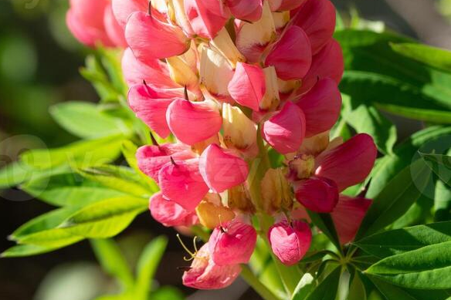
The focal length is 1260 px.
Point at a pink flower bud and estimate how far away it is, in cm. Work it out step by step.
Position in the image: (348, 161)
Edges: (319, 176), (374, 145)
Size in pixels = sqrt((374 - 319)^2 + (176 - 145)^2) = 63 px
Real size: about 1.7 cm
Distance from the camera = focal length * real size / size in pixels = 1260 * 1.7 / 63 = 34.0 cm
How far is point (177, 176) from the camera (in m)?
0.32
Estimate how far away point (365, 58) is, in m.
0.38
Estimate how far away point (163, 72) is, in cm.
33.9
